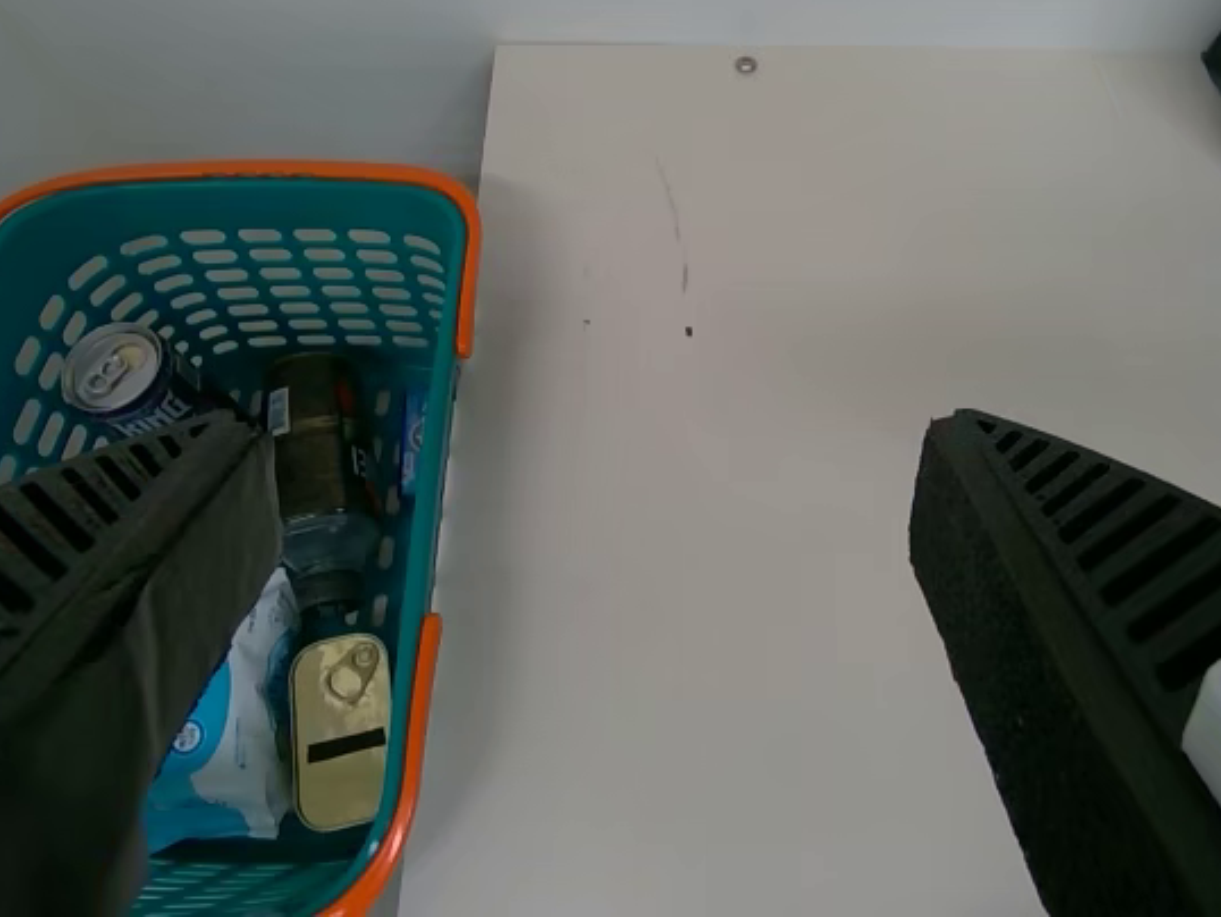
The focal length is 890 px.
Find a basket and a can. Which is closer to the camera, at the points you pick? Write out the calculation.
Basket: at (250, 259), depth ≈ 55.5 cm
Can: at (123, 377), depth ≈ 47.4 cm
Comparison: 47.4 < 55.5
Answer: can
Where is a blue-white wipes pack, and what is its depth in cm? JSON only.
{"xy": [225, 786], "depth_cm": 47.5}
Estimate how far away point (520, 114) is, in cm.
57.5
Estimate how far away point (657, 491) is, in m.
0.46
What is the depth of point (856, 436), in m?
0.48
